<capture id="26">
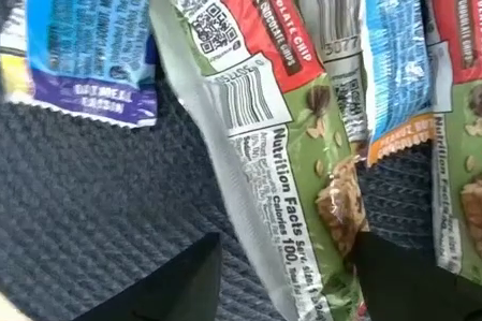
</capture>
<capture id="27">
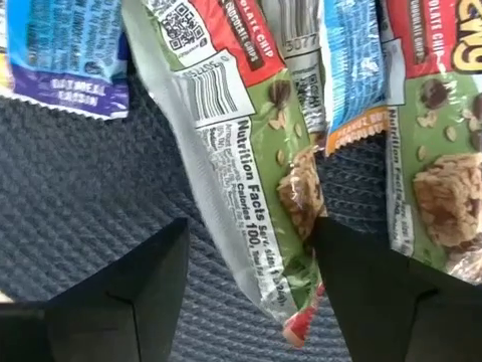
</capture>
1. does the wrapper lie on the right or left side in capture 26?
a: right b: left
b
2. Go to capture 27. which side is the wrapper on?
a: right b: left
b
